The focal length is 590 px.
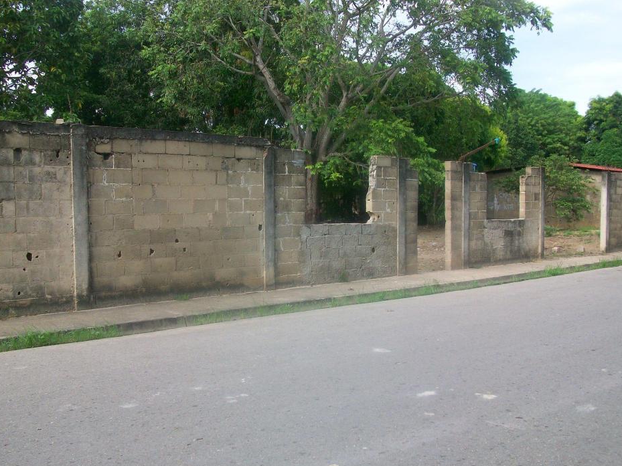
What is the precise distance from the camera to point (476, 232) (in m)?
14.4

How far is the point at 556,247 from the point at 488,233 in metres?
5.81

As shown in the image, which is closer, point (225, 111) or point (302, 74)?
point (302, 74)

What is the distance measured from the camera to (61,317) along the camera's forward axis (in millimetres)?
8367

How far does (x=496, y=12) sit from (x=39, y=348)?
16.2 metres

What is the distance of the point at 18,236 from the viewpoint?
838cm

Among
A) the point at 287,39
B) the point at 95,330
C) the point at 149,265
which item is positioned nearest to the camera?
the point at 95,330

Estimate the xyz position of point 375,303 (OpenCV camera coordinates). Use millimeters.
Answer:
(1076, 1188, 9799)

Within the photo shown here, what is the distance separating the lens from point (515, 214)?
2987 cm

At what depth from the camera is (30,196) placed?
8.45 m

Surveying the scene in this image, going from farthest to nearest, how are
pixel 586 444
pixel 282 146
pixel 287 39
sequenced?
pixel 282 146, pixel 287 39, pixel 586 444

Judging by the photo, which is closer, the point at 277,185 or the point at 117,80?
the point at 277,185

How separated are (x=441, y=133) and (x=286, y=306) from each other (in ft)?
57.7

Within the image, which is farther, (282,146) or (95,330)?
(282,146)

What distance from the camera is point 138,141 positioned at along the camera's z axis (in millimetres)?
9273

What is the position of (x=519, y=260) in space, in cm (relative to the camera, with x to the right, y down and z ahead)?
(551, 73, 1547)

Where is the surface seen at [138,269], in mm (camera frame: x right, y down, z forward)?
(-2756, 591, 9424)

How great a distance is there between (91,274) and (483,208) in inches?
370

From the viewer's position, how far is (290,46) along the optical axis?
17758mm

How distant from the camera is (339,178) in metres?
23.8

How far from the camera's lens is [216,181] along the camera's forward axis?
10.1 metres

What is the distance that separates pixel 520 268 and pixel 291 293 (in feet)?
21.6

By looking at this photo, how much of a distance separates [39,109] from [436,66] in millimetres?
12265
